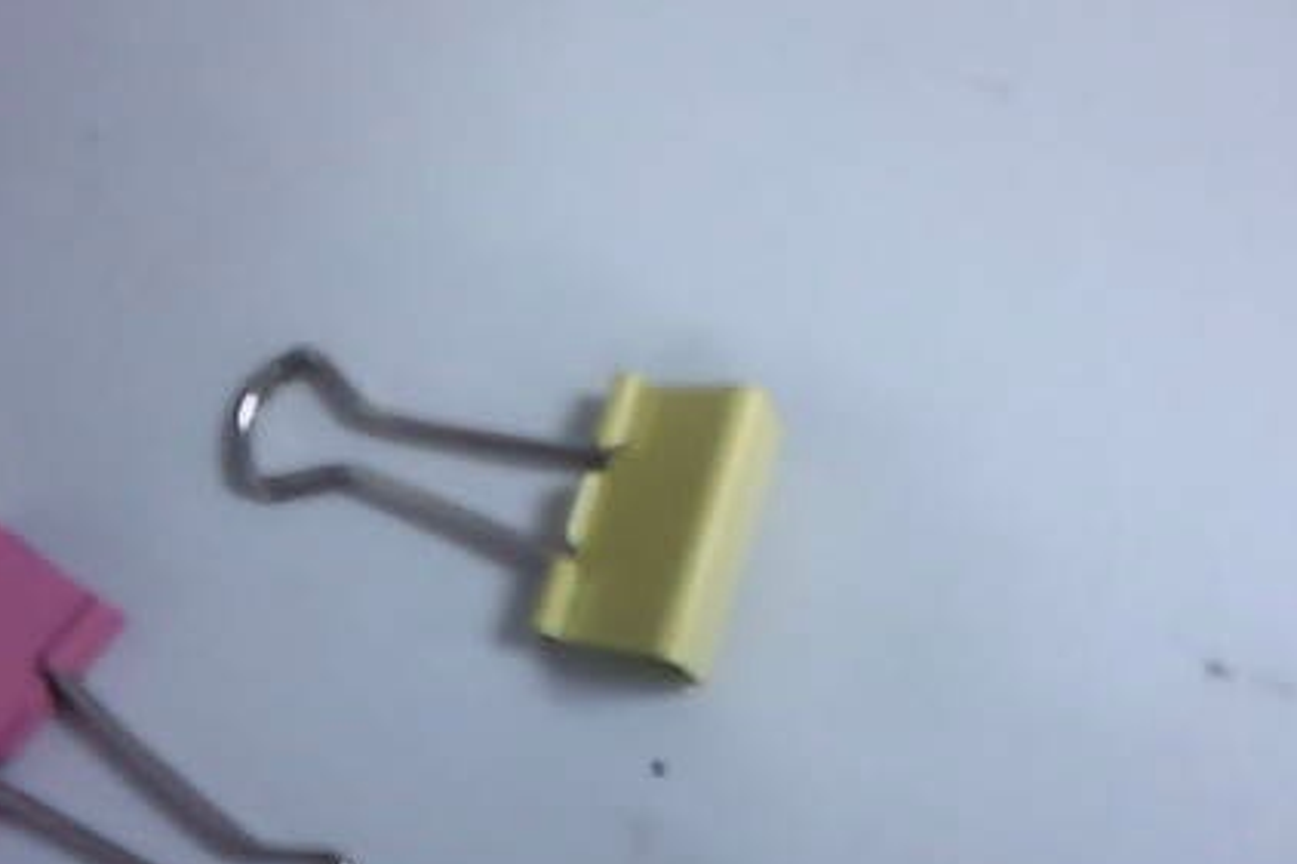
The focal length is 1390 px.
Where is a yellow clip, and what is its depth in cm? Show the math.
Pixel: (659, 524)
Edges: (620, 650), (700, 388)
Apparent span = √((700 - 620)² + (650 - 388)²) = 274 px
True span ≈ 2.5 cm
Distance from the camera = focal length · true span / apparent span = 1390 · 2.5 / 274 = 12.7 cm
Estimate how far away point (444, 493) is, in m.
0.129
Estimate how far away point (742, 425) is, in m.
0.123
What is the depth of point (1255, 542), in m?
0.133
